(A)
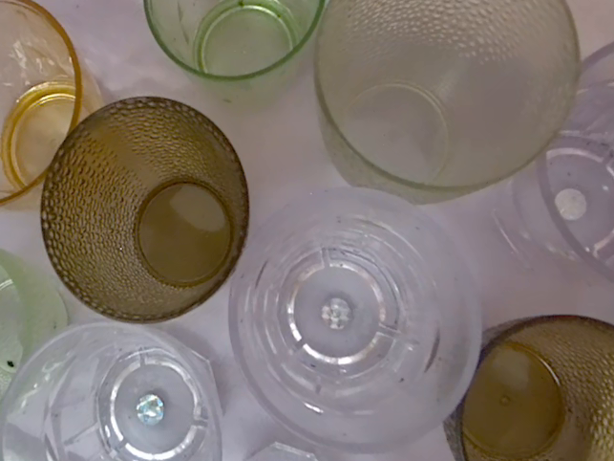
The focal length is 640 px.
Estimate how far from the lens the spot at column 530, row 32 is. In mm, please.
The depth is 220 mm.
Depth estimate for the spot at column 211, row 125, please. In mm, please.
Its depth is about 229 mm.
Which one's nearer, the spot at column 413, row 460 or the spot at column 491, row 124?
The spot at column 491, row 124, it seems.
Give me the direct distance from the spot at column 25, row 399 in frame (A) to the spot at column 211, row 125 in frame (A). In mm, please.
Roughly 120 mm.
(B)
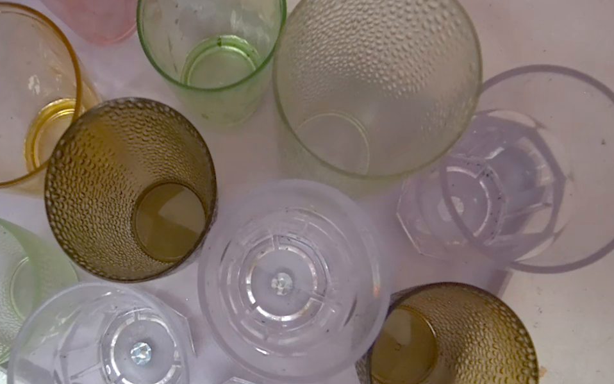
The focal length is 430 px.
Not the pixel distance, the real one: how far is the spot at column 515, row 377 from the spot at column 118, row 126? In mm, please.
Somewhere around 217 mm.
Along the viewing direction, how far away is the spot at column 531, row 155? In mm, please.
Looks like 260 mm.
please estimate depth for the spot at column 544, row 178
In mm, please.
Roughly 258 mm from the viewpoint.
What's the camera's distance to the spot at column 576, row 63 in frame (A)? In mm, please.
It's roughly 213 mm from the lens.
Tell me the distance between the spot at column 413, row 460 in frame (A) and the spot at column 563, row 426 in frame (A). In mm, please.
About 64 mm apart.
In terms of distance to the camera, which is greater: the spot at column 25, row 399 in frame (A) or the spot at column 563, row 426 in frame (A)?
The spot at column 563, row 426 in frame (A) is further away.
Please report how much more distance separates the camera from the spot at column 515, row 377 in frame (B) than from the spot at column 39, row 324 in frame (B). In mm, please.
Just about 30 mm.
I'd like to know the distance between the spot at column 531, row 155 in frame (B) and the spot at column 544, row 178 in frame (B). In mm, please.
I'd say 13 mm.
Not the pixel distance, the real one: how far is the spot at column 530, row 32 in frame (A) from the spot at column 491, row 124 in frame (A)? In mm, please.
About 30 mm apart.
